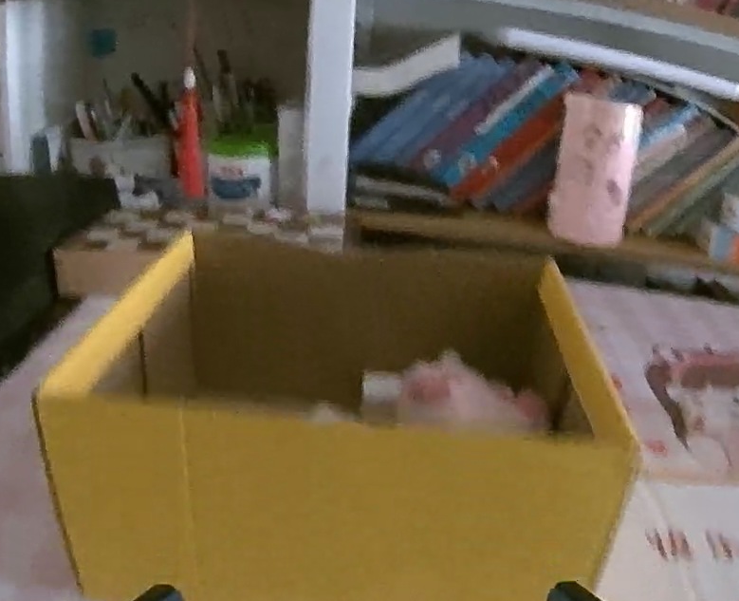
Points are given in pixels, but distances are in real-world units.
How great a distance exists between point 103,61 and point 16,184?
29.8 cm

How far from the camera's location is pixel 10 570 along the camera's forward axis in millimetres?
306

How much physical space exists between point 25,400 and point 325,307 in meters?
0.22

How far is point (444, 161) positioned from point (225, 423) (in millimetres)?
610

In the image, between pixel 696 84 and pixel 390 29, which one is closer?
pixel 696 84

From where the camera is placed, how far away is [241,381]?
1.564 feet

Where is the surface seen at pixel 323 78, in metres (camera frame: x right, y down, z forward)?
(-0.045, -0.227, 0.696)

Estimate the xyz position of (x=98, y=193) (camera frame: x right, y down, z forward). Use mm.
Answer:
(-298, -127, 743)

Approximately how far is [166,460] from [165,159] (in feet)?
2.28

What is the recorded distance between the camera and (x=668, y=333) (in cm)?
64.6

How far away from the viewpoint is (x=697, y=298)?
0.75m

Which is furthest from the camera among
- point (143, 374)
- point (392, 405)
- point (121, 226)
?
point (121, 226)

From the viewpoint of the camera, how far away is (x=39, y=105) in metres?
0.85

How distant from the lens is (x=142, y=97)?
898mm

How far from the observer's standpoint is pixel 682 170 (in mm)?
787

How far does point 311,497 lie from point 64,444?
0.331ft

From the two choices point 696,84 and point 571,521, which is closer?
point 571,521

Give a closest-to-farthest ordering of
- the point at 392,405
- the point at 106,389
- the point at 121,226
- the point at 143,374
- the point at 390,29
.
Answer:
the point at 106,389 < the point at 143,374 < the point at 392,405 < the point at 121,226 < the point at 390,29

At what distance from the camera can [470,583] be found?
0.27 metres

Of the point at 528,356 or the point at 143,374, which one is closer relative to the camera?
the point at 143,374

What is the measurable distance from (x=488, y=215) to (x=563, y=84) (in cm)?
17.9

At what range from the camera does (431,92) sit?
78.4 cm

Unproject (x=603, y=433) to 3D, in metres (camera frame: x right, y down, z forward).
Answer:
(0.096, 0.052, 0.275)
